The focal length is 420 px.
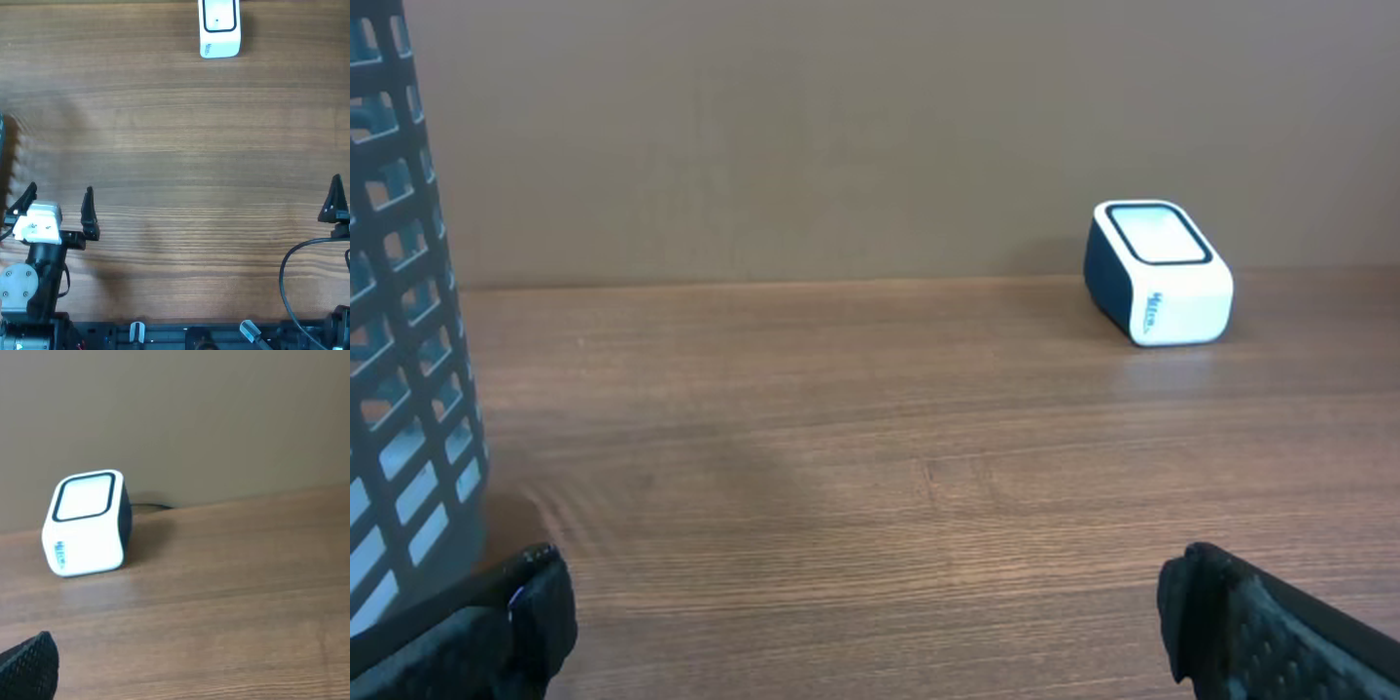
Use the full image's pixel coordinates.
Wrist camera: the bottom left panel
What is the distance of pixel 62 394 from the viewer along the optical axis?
1.974 feet

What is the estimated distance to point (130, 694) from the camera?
0.350 meters

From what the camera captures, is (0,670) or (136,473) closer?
(0,670)

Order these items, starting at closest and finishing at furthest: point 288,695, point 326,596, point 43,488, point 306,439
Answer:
point 288,695, point 326,596, point 306,439, point 43,488

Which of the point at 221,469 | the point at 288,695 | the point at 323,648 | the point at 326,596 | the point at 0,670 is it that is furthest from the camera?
the point at 221,469

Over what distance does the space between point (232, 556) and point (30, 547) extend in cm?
30.2

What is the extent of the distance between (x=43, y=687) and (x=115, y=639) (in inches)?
12.79

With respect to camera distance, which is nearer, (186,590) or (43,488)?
(186,590)

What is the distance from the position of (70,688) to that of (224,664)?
0.416 ft

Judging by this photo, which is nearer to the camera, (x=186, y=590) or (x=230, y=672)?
(x=230, y=672)

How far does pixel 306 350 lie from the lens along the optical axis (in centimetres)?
52.4

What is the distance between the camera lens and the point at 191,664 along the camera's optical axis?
1.180ft

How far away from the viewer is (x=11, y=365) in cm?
59.4

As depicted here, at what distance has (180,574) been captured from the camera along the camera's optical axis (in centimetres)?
48.7

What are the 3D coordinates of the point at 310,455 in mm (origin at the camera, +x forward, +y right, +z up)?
(588, 196, 100)

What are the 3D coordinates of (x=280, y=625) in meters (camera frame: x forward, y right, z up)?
(0.371, 0.094, -0.090)

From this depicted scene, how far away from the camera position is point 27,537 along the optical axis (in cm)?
67.8

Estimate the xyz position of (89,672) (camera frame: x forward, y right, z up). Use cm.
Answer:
(38.5, -7.0, -12.4)

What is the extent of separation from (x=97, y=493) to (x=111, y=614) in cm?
16.7

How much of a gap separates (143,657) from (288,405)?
14.87 inches

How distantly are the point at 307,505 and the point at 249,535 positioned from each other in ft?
0.339

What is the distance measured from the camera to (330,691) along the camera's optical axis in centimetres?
29.6

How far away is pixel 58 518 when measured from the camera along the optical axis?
537mm
